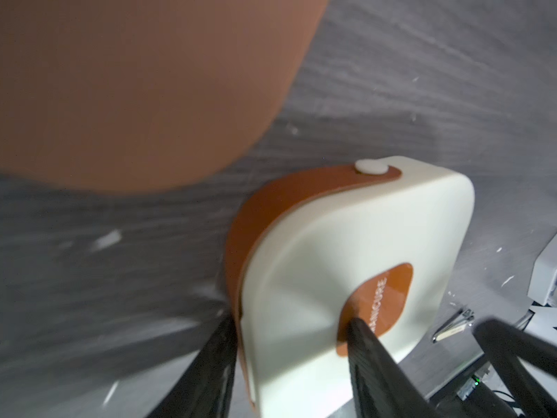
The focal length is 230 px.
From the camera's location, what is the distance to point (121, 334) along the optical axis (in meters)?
0.076

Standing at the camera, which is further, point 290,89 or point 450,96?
point 450,96

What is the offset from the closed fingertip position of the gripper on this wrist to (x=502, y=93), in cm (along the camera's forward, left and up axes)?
(2.0, -11.5, 10.5)

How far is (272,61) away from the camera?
0.206ft

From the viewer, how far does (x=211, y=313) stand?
3.51 inches

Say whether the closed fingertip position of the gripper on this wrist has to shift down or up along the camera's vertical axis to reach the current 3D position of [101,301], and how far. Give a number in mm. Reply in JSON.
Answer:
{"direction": "up", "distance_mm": 23}

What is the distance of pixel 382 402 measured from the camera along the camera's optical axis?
0.063 metres

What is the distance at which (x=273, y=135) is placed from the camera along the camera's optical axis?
7.2 centimetres

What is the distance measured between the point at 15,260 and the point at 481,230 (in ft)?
0.836

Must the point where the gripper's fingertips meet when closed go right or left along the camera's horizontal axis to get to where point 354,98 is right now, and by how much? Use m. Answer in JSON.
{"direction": "right", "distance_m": 0.023}

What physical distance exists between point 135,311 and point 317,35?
0.310 feet

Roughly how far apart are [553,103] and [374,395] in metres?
0.218

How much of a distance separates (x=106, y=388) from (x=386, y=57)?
140mm

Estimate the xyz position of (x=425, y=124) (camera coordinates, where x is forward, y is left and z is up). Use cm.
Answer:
(9.9, -6.5, 3.5)

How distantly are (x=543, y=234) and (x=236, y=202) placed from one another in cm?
42.1

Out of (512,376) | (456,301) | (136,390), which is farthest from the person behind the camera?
(456,301)

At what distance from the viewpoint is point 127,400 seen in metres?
0.087

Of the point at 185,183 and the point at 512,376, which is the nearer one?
the point at 185,183

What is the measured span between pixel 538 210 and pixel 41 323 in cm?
37.7

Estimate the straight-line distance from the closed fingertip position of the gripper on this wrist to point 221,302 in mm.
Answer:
30

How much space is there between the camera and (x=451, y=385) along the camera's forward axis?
347mm

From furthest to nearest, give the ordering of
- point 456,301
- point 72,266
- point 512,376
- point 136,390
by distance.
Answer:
point 456,301
point 512,376
point 136,390
point 72,266

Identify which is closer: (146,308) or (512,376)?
(146,308)

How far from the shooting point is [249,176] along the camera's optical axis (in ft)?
0.243

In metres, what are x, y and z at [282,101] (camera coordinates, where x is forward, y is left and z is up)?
(0.068, -0.001, 0.030)

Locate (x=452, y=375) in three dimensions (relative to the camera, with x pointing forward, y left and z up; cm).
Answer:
(34.2, -25.7, -23.0)

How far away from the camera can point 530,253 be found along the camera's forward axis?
0.981 feet
